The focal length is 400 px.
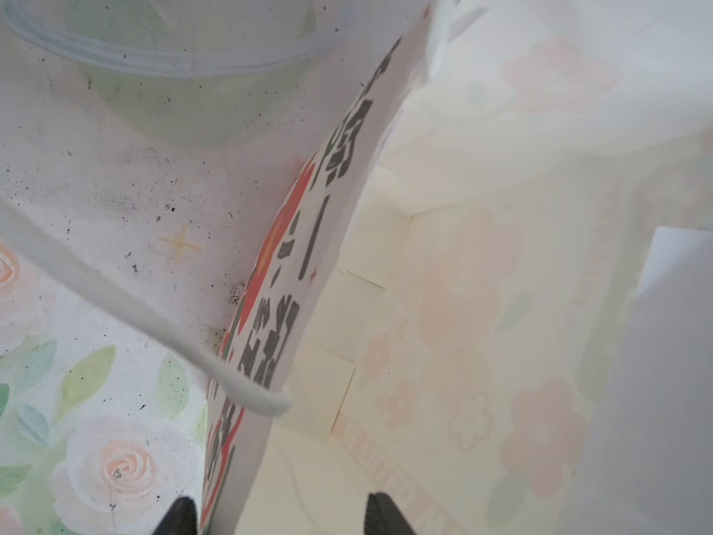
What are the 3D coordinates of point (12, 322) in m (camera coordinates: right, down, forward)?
(-0.261, 0.038, 0.265)

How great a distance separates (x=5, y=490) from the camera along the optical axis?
258 millimetres

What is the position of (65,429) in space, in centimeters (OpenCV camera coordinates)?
(-22.7, 11.9, 27.5)

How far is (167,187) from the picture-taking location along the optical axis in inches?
12.18

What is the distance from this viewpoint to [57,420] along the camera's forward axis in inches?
10.77

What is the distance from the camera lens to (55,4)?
28.4 cm

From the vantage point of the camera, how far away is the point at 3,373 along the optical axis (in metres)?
0.261

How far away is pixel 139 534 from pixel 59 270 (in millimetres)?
209

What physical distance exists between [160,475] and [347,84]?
0.349 metres

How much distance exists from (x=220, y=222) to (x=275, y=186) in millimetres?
55

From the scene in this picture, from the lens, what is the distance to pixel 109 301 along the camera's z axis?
290mm

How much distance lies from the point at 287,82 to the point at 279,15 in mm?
52

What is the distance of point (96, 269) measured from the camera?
288mm

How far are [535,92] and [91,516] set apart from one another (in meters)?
0.381

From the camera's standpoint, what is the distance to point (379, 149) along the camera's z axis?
0.248 ft

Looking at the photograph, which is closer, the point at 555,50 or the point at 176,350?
the point at 555,50

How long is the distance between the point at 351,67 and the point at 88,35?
0.705 ft

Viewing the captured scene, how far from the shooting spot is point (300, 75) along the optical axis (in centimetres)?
35.2

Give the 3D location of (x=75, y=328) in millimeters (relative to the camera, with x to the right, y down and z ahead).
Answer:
(-220, 44, 280)

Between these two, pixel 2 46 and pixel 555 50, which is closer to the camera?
pixel 555 50
